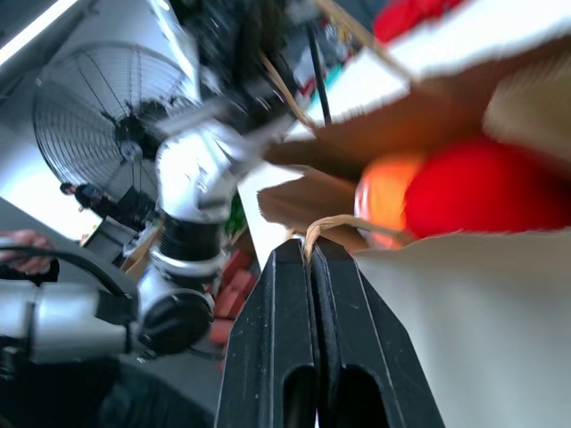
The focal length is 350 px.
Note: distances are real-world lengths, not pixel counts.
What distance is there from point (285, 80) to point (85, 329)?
253mm

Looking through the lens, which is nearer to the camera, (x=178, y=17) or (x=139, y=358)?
(x=178, y=17)

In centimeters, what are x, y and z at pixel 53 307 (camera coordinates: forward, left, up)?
(28.2, 18.4, -7.6)

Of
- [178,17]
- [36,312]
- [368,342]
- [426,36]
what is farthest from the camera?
[426,36]

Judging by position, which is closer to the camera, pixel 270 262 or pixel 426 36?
pixel 270 262

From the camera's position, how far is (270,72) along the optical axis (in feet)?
0.538

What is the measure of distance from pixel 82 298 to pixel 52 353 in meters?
0.046

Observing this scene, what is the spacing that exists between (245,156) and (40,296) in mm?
208

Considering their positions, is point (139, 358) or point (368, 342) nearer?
point (368, 342)

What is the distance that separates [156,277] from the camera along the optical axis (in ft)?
0.986

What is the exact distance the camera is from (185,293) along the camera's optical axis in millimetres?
295

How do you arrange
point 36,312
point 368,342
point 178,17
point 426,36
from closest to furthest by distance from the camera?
point 368,342 < point 178,17 < point 36,312 < point 426,36

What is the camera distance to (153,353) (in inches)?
11.81

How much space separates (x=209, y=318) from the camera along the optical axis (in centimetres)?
30.6

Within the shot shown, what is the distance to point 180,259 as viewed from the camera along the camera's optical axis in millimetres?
293

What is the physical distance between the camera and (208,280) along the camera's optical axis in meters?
0.303

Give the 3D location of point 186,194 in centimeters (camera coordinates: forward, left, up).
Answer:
(27.2, 7.3, 1.4)

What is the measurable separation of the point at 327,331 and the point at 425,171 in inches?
5.39

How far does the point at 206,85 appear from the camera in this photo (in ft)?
0.568

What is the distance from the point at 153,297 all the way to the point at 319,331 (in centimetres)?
25.6

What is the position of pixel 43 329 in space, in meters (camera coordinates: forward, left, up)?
(0.272, 0.185, -0.090)

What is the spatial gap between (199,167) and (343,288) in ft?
0.700

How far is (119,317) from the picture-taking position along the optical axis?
0.298 metres
